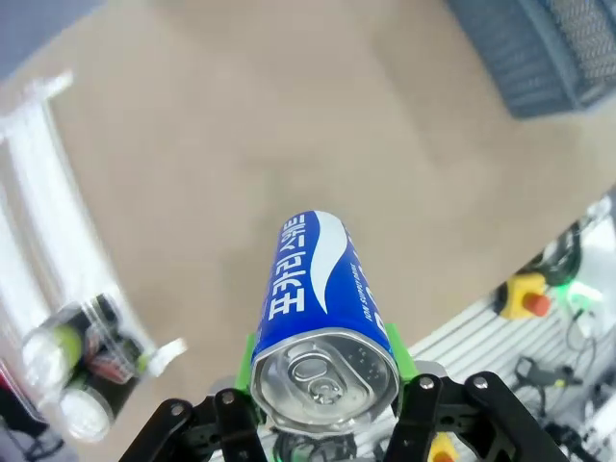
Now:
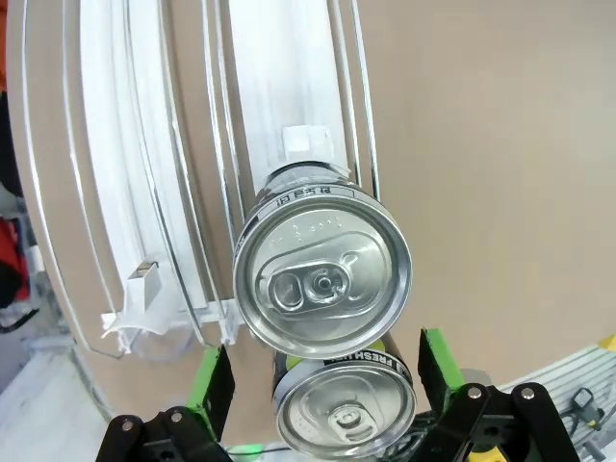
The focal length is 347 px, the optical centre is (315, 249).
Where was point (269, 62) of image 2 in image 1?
[64, 247]
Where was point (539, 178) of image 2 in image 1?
[254, 236]
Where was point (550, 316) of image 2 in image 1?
hidden
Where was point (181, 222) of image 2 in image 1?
hidden
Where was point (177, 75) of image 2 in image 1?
[33, 268]
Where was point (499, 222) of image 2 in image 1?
[235, 282]
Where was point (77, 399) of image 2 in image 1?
out of view
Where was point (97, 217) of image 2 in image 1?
hidden
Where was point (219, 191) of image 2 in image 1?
hidden
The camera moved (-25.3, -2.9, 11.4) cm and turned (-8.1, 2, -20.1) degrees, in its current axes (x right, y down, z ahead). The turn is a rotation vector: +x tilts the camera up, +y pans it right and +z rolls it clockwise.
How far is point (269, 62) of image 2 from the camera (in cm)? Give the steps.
Match in image 1: (64, 247)
Lens distortion: too large to triangulate
Depth by eye ≈ 20.7 cm
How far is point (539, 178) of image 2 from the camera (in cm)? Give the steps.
Match in image 1: (254, 236)
Lens distortion: too large to triangulate
Depth by eye ≈ 25.2 cm
